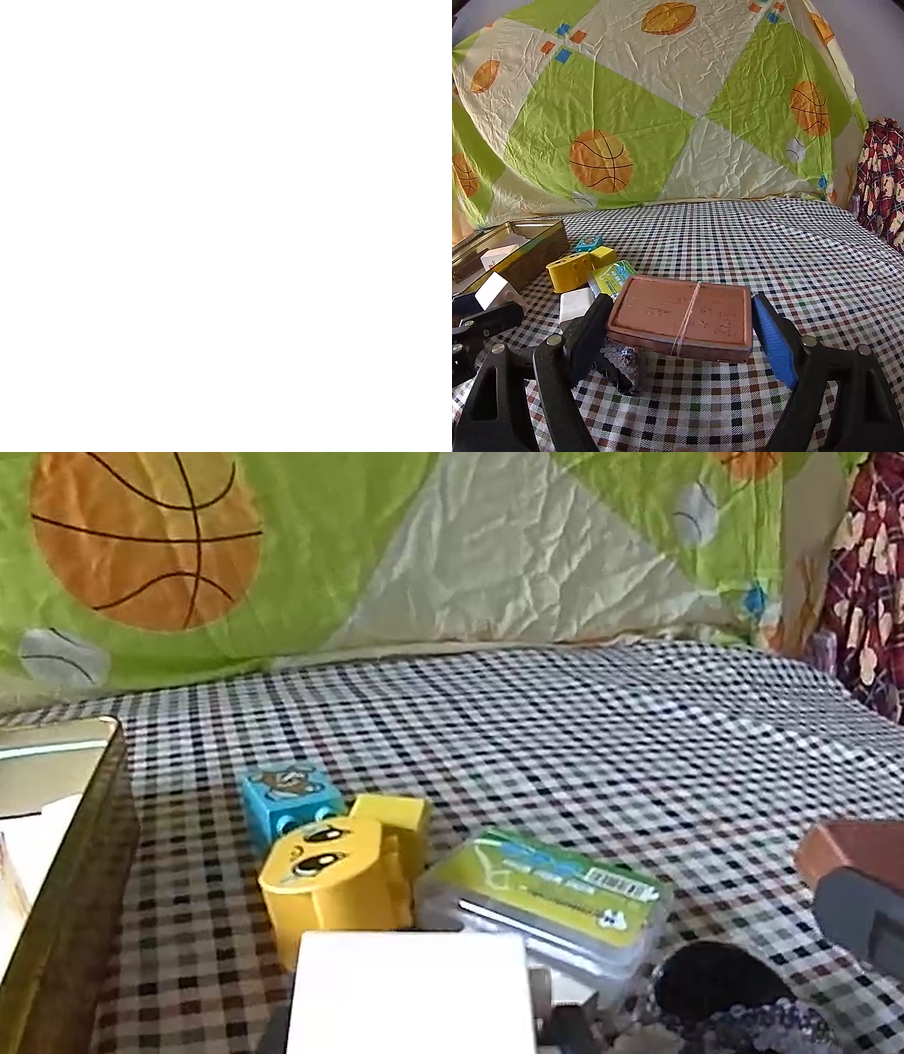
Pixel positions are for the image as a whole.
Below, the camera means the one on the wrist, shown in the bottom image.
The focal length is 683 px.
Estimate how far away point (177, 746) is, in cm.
38.0
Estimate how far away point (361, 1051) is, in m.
0.10
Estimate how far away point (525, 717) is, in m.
0.44
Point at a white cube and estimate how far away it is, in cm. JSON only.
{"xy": [412, 1033], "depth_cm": 10.2}
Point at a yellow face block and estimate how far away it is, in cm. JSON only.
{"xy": [328, 882], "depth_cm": 19.2}
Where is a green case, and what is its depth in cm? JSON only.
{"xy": [546, 899], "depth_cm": 21.7}
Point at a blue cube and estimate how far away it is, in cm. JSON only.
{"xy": [290, 800], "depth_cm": 26.1}
